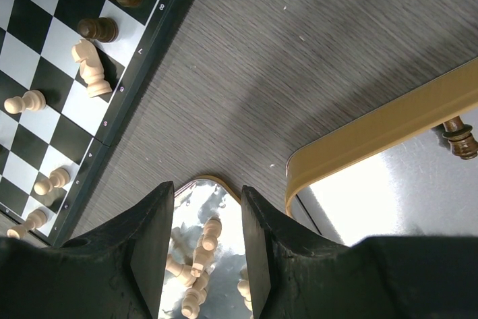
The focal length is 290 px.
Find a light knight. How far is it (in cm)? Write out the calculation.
Position in the image: (91, 67)
Endpoints: (79, 40), (100, 94)
Size in the image = √((100 - 79)² + (94 - 40)²) = 58 px
Physical size ≈ 3.8 cm
Distance from the camera = focal length · physical size / size in the image = 290 · 3.8 / 58 = 19.0 cm
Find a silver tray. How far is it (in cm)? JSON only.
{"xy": [218, 185], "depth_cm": 23.7}
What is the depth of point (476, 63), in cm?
16.3
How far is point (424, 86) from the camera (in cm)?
17.6
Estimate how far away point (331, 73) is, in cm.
19.1
